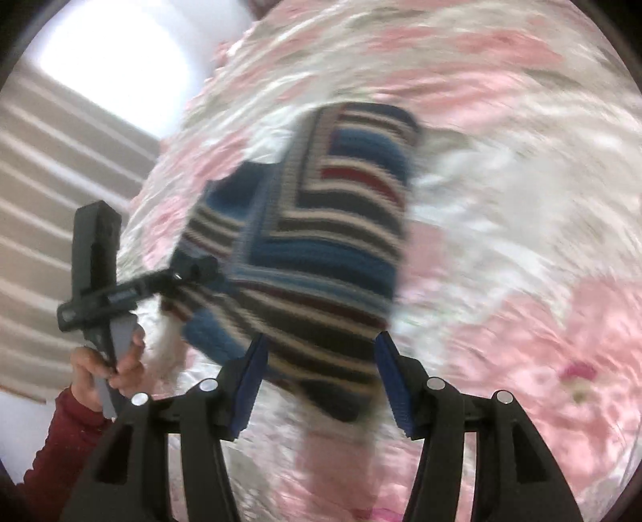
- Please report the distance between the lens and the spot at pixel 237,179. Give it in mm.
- About 356 mm.
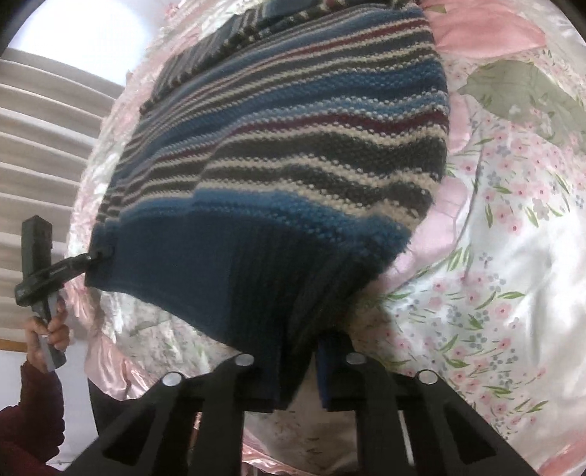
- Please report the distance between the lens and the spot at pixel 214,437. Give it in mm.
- About 41 mm.
